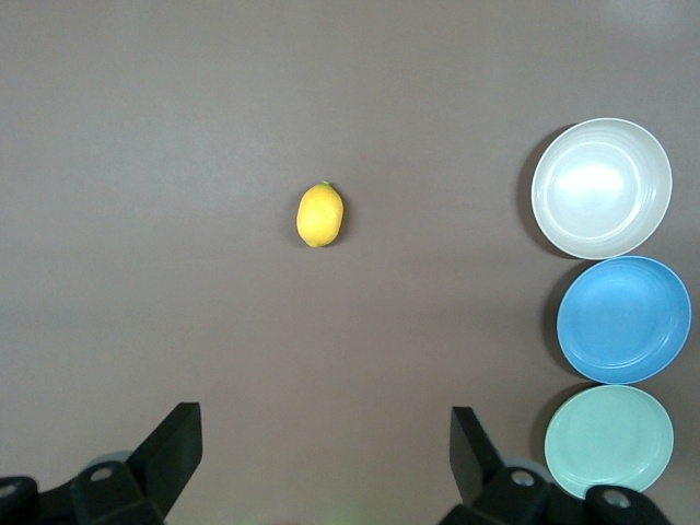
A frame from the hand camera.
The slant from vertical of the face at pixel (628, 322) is 90°.
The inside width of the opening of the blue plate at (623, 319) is 182mm.
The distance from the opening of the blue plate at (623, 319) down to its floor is 14mm.
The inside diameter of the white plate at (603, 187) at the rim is 182mm.
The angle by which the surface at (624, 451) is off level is 0°.
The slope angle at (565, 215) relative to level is 1°.
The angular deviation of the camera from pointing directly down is 8°.
